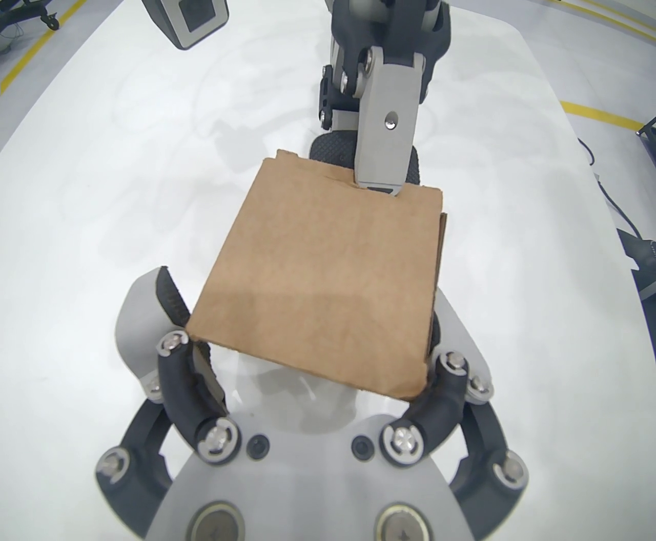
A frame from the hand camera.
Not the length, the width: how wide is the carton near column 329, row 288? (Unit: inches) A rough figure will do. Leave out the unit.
3
